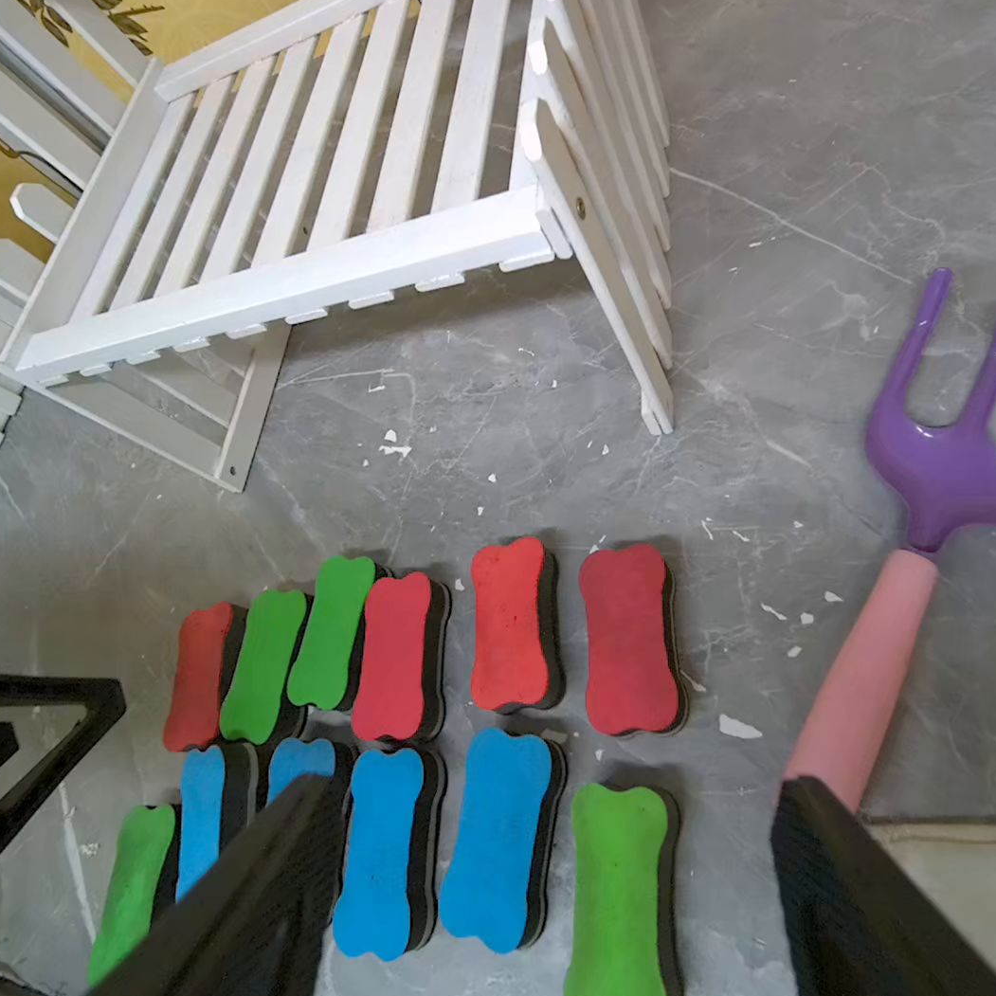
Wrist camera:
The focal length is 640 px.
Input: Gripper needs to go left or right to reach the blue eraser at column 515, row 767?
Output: From what I can see, left.
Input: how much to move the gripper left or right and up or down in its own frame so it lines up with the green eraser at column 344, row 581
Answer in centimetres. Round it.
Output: You'd move 10 cm left and 12 cm down.
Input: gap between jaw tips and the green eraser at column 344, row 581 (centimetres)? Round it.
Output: approx 25 cm
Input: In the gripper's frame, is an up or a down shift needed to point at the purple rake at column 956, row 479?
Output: Go down.
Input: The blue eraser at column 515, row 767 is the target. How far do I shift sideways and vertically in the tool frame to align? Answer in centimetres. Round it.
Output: You'd move 1 cm left and 14 cm down.
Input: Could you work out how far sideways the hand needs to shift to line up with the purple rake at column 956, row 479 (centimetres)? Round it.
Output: 16 cm right, roughly.
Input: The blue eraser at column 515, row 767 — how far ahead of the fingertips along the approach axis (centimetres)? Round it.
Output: Approx. 11 cm.
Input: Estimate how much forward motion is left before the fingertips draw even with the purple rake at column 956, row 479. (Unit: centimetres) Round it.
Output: 16 cm ahead.
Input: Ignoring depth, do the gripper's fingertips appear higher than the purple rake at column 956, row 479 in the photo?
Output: No.
